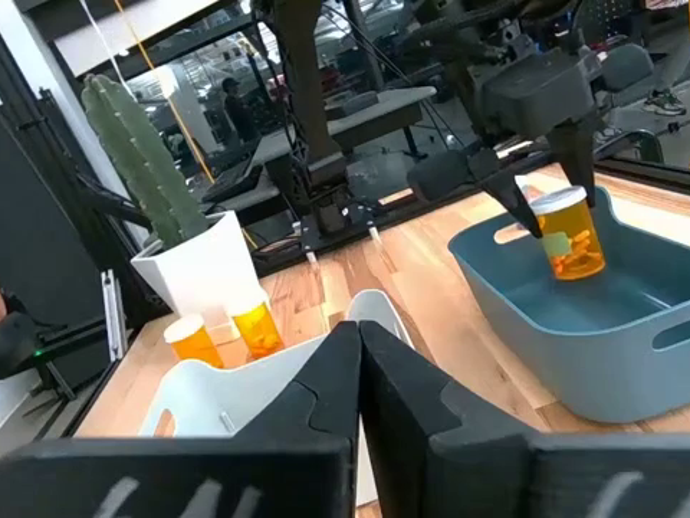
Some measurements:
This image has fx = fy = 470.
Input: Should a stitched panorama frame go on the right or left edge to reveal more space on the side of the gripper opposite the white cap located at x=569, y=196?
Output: left
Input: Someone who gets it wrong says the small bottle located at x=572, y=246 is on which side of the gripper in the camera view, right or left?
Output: left
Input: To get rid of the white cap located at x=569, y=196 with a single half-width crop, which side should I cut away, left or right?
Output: right
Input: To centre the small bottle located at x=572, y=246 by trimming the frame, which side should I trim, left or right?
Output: left
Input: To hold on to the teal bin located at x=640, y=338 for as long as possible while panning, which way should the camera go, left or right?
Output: right
